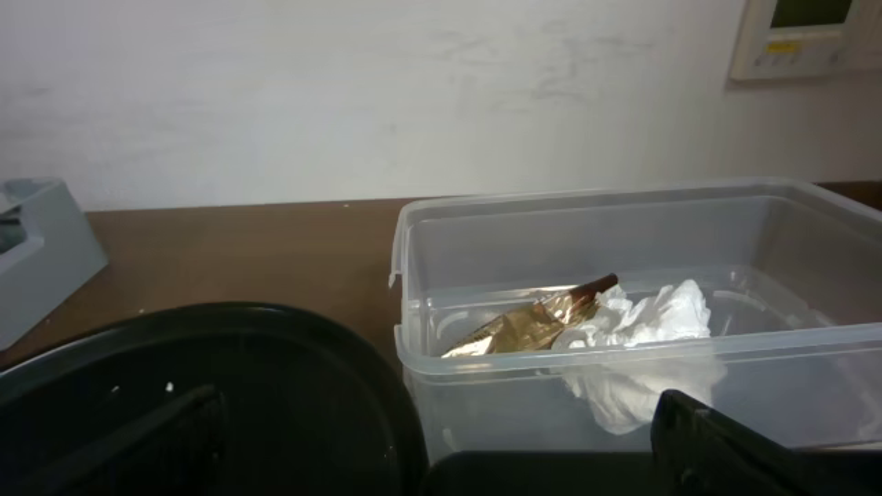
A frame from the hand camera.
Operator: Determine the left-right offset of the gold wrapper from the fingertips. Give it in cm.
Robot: right 6.5
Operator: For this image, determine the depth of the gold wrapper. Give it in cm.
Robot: 33.4
